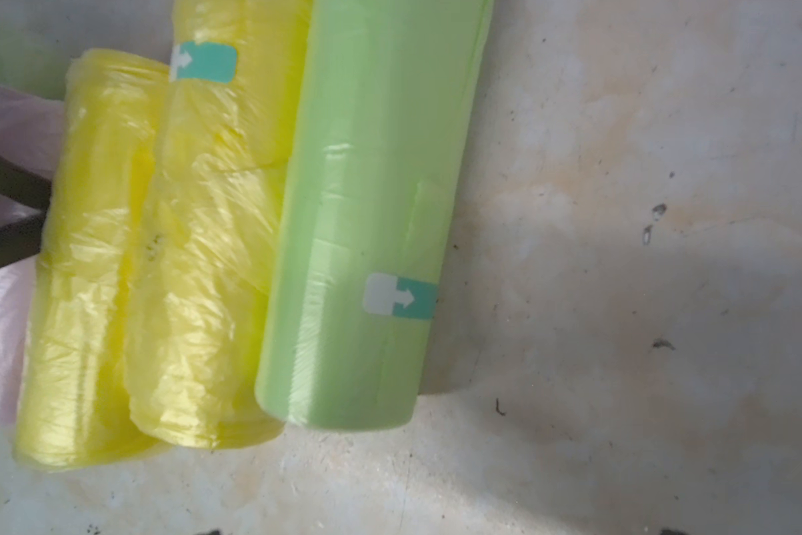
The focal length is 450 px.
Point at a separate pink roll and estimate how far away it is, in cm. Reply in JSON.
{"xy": [13, 123], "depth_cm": 16.5}
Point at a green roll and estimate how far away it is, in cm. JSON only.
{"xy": [404, 1], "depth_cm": 10.9}
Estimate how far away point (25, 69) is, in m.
0.230
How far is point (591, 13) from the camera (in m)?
0.137
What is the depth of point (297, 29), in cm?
12.6
